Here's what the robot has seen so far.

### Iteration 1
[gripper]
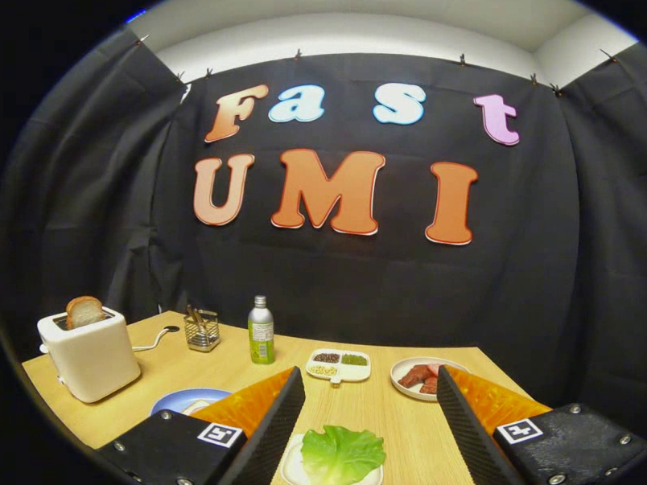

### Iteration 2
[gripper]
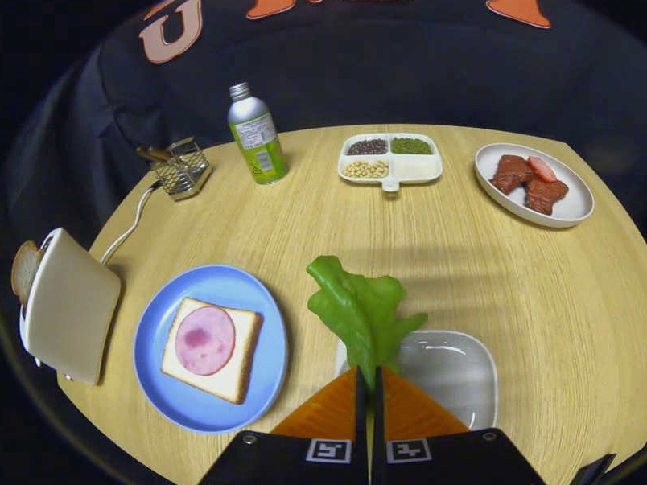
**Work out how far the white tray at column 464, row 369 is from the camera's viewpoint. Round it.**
It's about 17 cm away.

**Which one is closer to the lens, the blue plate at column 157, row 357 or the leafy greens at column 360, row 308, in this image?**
The leafy greens, by the look of it.

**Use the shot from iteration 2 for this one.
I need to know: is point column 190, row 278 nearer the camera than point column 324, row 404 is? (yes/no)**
no

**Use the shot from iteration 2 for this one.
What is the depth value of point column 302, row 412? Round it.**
Depth: 9 cm.

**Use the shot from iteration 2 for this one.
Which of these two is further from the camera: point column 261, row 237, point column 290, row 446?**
That's point column 261, row 237.

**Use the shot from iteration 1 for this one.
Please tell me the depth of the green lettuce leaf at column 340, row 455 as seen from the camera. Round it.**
26 cm.

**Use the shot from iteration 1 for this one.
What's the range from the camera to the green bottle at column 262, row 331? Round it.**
Close to 59 cm.

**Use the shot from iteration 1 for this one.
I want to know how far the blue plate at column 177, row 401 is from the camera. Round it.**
It's roughly 34 cm from the lens.

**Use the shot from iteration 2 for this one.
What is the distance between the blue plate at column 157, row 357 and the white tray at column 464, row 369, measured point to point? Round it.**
Best guess: 33 cm.

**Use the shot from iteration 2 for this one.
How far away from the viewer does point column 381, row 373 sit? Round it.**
Approximately 12 cm.

